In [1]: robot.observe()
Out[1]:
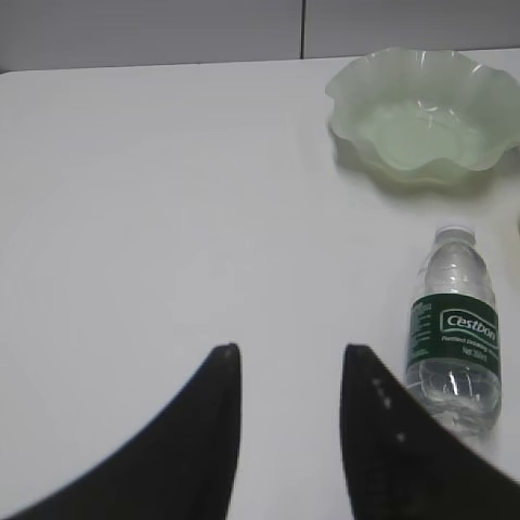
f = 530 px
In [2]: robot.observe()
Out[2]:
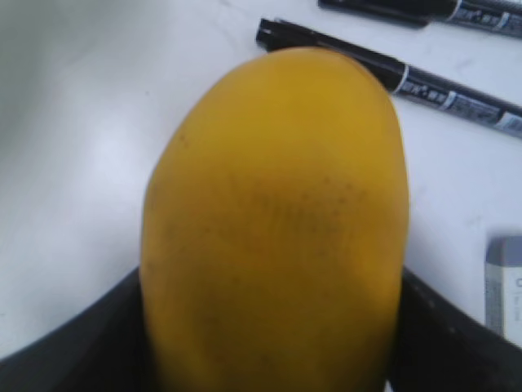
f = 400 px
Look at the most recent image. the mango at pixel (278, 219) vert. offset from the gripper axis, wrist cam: Up 3.9cm.
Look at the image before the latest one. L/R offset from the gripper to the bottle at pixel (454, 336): Right 11.1cm.
